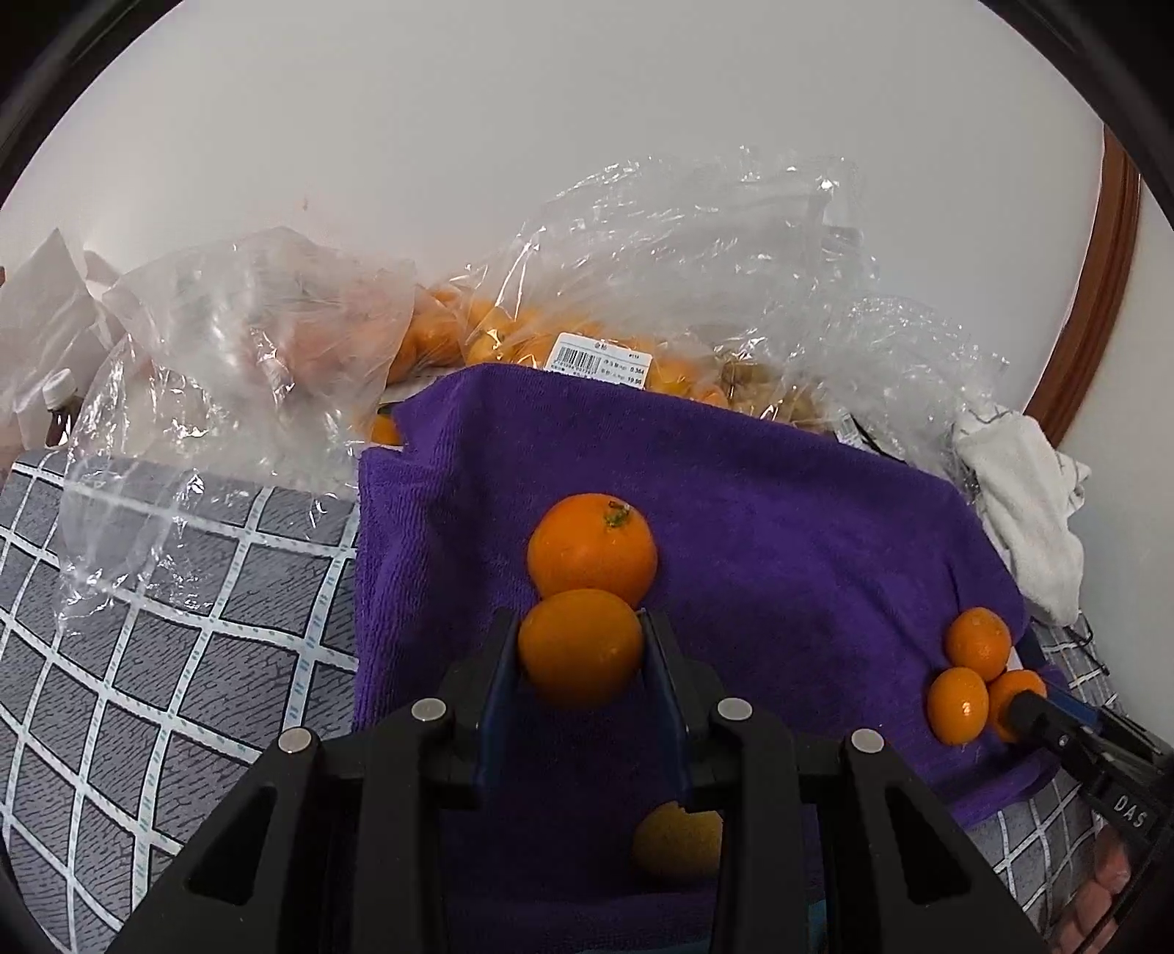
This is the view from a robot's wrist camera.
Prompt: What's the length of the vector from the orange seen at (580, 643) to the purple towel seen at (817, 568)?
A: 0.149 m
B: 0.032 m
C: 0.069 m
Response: A: 0.149 m

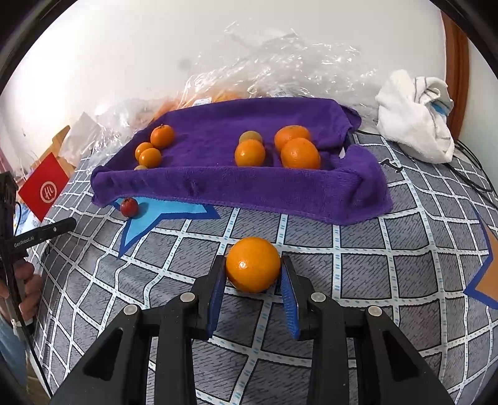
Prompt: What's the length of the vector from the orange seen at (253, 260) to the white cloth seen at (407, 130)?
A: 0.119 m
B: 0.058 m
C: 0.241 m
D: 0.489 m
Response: C: 0.241 m

